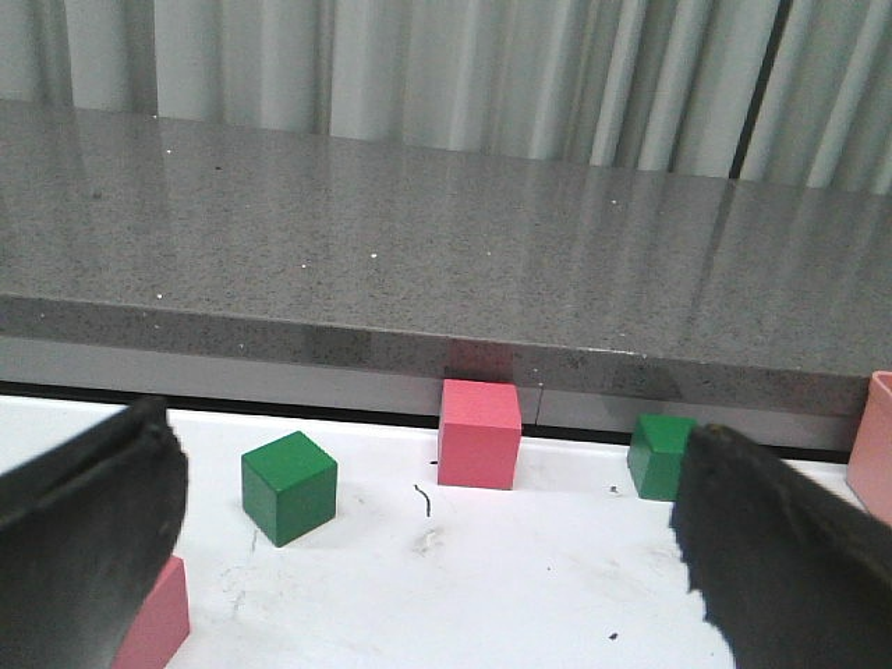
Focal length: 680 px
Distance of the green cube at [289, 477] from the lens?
45.7 cm
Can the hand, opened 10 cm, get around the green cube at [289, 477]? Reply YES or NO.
YES
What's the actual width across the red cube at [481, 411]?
6.1 cm
